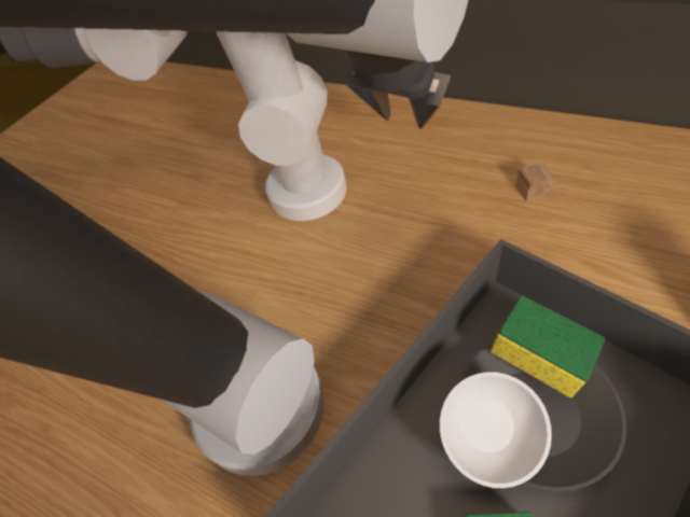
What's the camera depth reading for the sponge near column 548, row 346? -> 424 mm
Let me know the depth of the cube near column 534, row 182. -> 612 mm
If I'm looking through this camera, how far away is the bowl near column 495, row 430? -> 423 mm
